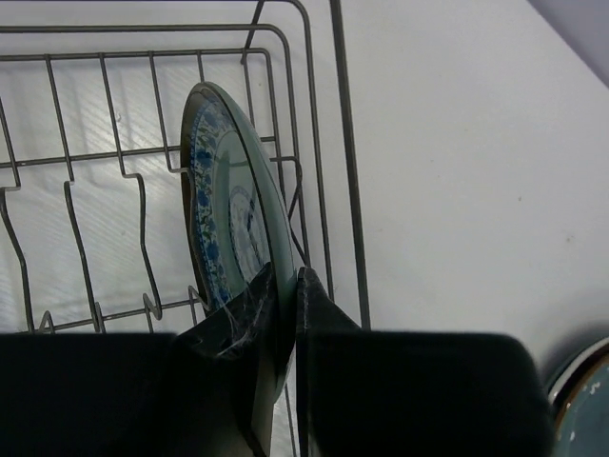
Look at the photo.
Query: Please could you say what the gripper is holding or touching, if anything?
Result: The gripper appears to be holding the edge of a plate with a blue pattern between its dark fingers.
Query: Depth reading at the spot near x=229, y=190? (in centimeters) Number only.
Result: 18.9
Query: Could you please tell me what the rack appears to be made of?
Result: Metal wire
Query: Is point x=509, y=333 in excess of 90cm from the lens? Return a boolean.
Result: false
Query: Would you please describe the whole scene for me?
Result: A wire dish rack stands on a white surface, with a blue-patterned plate upright near its right end. The dark fingers of a gripper reach in from the bottom of the view. Part of another round, bluish-green object is visible at the lower right edge.
